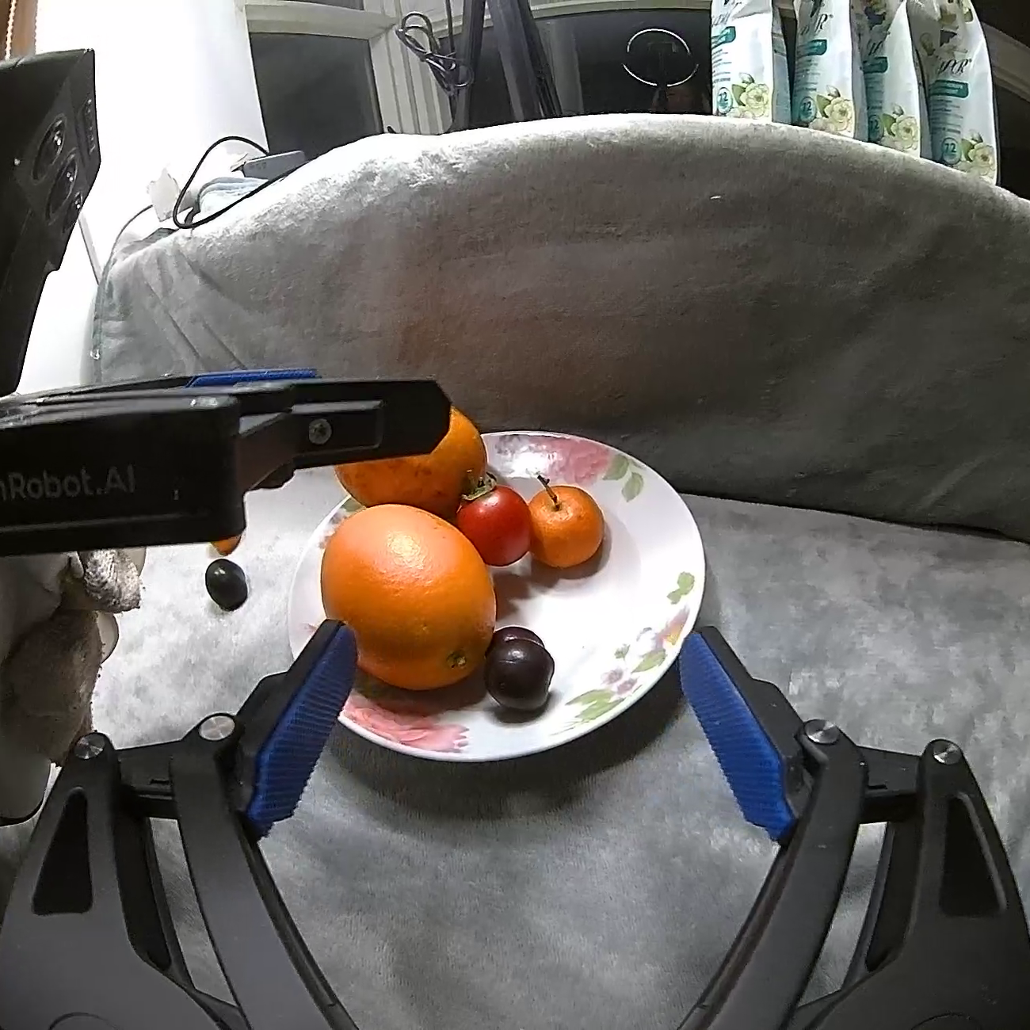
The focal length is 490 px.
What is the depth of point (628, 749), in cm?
15.9
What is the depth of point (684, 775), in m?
0.147
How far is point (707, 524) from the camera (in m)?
0.240
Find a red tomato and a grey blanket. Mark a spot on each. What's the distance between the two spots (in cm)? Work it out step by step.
Red tomato: at (496, 520), depth ≈ 19.8 cm
Grey blanket: at (580, 885), depth ≈ 12.1 cm
Offset in the image plane ≈ 12.1 cm
Depth offset = 19.8 - 12.1 = 7.7 cm
Total distance = √(offset in the image plane² + depth offset²) = √(12.1² + 7.7²) = 14.3 cm
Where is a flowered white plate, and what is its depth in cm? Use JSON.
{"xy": [615, 616], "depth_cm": 19.4}
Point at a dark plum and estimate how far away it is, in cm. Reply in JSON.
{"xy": [518, 670], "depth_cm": 15.4}
